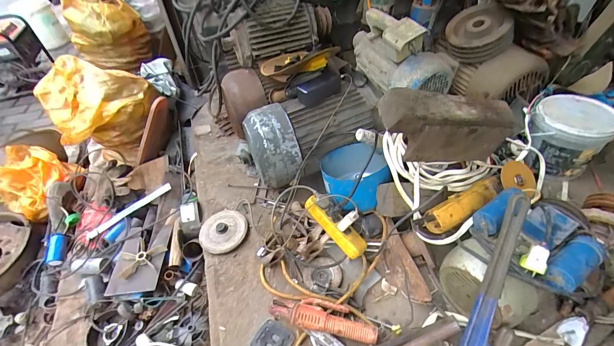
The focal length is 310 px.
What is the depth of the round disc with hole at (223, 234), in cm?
91.2
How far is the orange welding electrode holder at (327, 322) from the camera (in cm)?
66.6
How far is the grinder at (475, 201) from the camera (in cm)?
71.9
